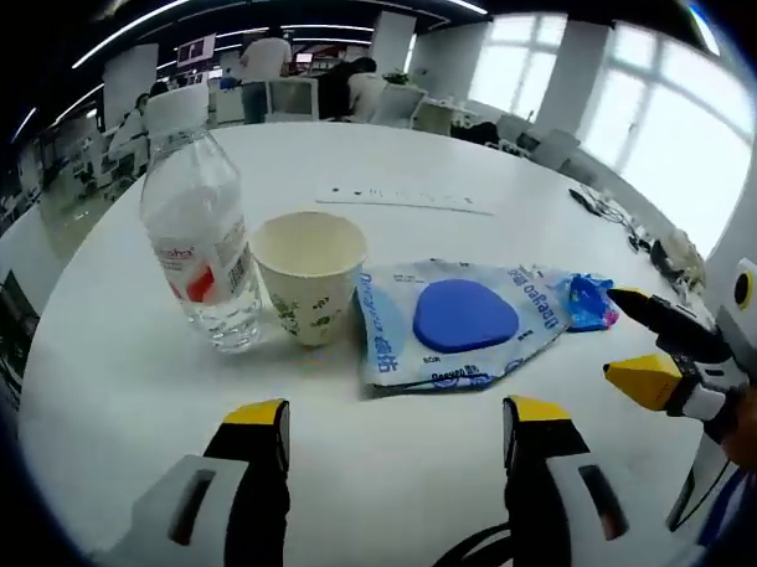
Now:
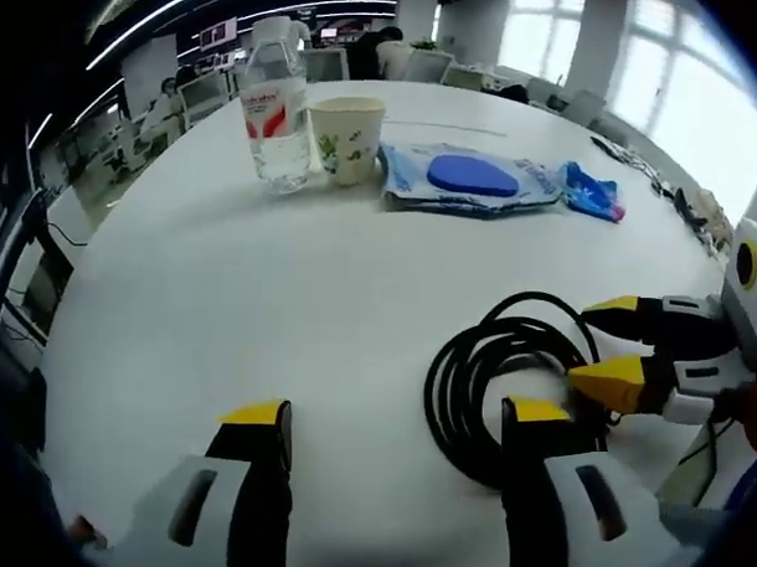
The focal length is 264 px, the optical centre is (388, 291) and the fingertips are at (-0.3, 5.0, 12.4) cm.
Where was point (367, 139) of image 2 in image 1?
[337, 302]
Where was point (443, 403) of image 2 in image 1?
out of view
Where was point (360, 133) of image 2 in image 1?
[327, 299]
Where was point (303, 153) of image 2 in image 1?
[251, 309]
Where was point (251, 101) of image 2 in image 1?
[162, 253]
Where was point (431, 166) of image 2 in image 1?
[418, 310]
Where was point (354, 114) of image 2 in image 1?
[317, 280]
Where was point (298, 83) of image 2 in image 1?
[223, 229]
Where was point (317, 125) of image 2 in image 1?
[266, 278]
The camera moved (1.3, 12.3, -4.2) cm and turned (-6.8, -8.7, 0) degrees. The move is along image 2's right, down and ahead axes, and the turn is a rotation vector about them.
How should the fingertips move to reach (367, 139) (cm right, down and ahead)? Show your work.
Same point in image 1: (337, 302)
Lens distortion: too large to triangulate
Estimated depth ≈ 20.7 cm
Right of the camera ≈ -1.8 cm
Down from the camera ≈ -13.6 cm
From the fingertips = (right, down, depth) - fingertips = (-1.8, -13.6, 20.7) - (-0.3, 5.0, 12.4) = (-1.5, -18.6, 8.3) cm
Between the fingers? no
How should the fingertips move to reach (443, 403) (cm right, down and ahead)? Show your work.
Same point in image 1: out of view, so can't triangulate
Estimated depth ≈ 12.7 cm
Right of the camera ≈ 2.9 cm
Down from the camera ≈ 5.8 cm
From the fingertips = (right, down, depth) - fingertips = (2.9, 5.8, 12.7) - (-0.3, 5.0, 12.4) = (3.2, 0.8, 0.3) cm
Between the fingers? maybe
